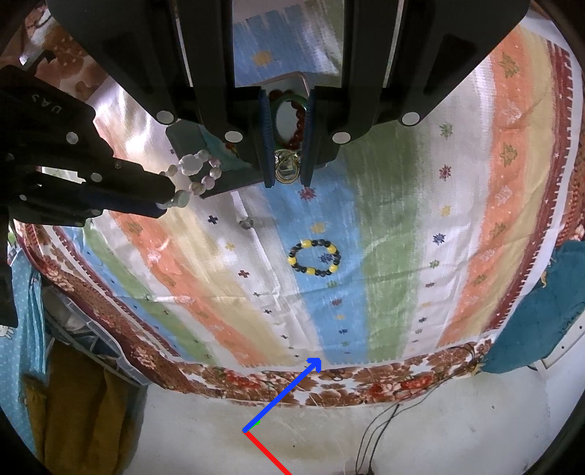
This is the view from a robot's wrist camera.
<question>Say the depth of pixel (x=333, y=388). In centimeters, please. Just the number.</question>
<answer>69.4</answer>
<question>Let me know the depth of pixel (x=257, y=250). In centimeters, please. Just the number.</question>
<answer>34.9</answer>
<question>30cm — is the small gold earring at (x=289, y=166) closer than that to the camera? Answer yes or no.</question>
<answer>Yes</answer>
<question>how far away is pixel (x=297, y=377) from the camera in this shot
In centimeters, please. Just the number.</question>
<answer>68.0</answer>
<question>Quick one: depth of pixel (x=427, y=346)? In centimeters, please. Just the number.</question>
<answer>50.5</answer>
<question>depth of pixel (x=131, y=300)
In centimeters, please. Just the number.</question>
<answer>54.3</answer>
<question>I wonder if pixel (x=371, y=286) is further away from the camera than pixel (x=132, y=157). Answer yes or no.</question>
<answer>Yes</answer>
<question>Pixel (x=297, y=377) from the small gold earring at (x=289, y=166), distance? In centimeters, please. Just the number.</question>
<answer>78.2</answer>
